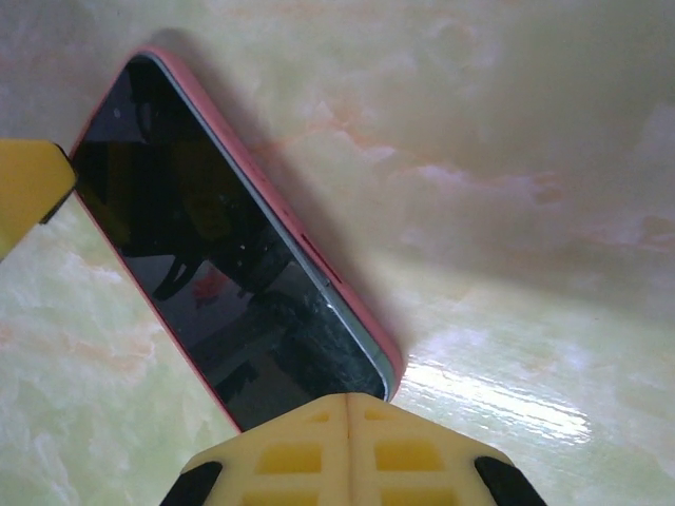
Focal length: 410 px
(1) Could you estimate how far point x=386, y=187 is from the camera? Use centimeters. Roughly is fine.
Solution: Looks like 13 centimeters.
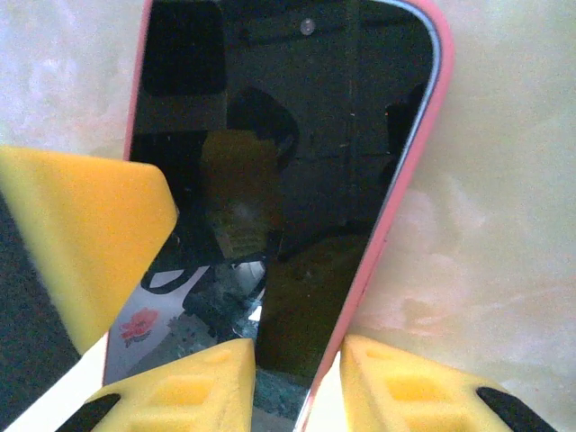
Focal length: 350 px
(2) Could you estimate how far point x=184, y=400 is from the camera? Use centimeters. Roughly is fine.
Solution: Looks like 7 centimeters.
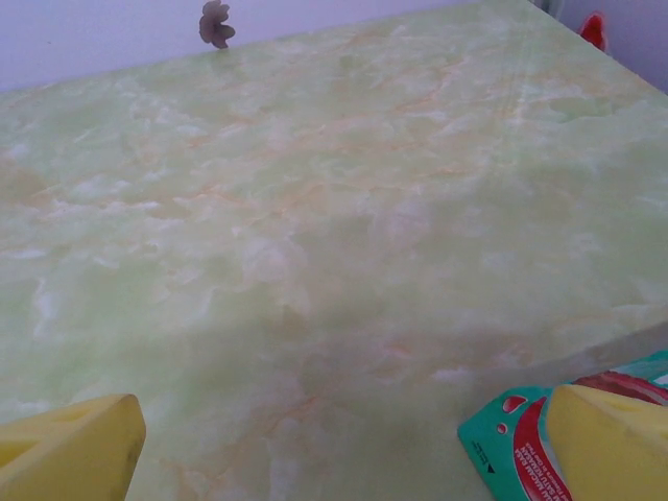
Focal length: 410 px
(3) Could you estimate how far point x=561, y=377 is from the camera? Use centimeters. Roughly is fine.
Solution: Looks like 16 centimeters.
